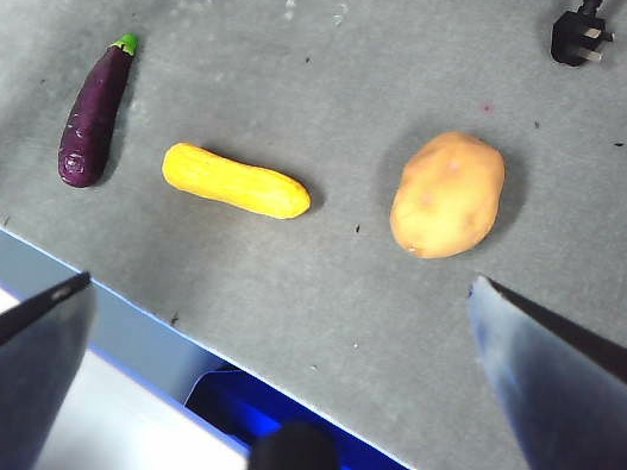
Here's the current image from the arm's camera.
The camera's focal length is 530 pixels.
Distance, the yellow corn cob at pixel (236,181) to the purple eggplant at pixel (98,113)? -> 16.8 cm
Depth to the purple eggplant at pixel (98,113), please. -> 49.3 cm
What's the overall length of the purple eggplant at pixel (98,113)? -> 14.7 cm
